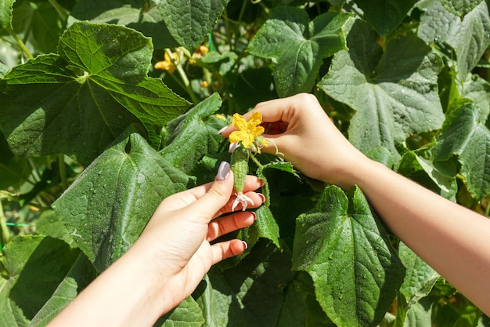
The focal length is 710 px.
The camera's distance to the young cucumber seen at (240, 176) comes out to 755 millimetres.
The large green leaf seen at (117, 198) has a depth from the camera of 782 millimetres.
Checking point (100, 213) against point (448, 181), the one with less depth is point (100, 213).
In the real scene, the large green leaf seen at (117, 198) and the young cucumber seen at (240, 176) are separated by 142 millimetres, point to point.
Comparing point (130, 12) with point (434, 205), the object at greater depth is point (130, 12).
